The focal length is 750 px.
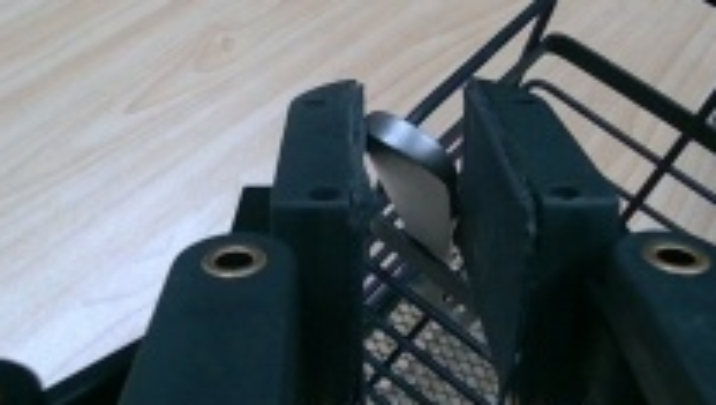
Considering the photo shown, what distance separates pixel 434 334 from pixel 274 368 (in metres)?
0.22

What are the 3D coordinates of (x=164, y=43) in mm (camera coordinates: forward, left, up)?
(352, 91, 75)

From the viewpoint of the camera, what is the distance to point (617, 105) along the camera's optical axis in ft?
1.23

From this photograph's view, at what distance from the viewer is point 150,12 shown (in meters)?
0.36

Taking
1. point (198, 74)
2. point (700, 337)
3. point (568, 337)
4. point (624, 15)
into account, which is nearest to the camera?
point (700, 337)

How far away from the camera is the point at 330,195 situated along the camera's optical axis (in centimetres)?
8.3

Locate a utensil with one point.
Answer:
(416, 178)

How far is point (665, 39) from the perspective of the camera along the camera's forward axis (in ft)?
1.34

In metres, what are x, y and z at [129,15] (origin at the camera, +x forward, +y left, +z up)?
(0.360, 0.110, 0.090)

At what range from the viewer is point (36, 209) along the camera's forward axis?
0.948 ft

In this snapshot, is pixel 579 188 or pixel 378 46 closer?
pixel 579 188

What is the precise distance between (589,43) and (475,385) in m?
0.21

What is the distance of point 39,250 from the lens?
279 millimetres

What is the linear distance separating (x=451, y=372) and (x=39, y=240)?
0.16 metres

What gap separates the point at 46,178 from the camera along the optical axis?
0.978ft

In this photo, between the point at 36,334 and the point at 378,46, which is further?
the point at 378,46

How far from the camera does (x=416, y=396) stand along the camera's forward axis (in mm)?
258
